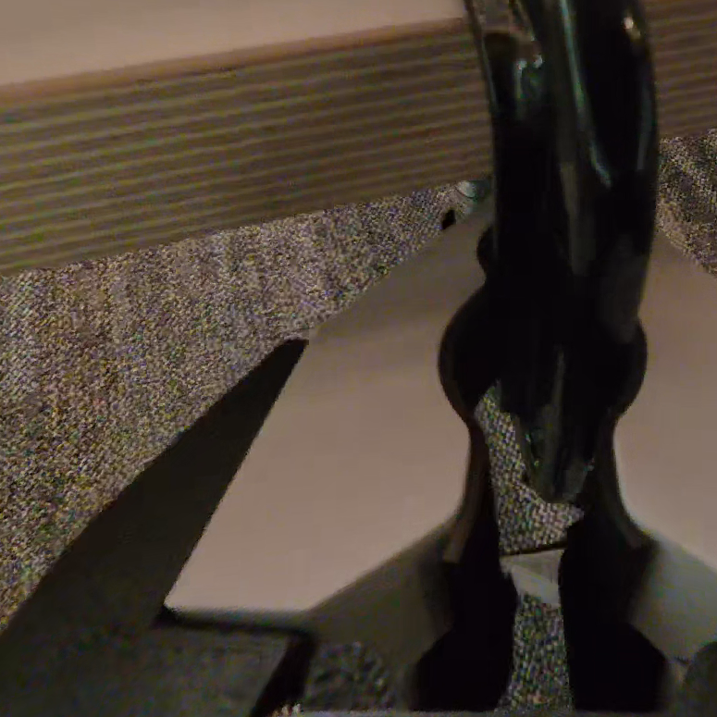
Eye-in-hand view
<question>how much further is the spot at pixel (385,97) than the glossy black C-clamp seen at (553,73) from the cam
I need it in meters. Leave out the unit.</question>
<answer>0.029</answer>
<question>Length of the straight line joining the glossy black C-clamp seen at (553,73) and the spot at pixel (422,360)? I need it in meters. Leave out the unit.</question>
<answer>0.040</answer>
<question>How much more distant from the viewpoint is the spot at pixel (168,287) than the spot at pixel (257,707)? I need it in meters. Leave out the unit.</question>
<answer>0.864</answer>
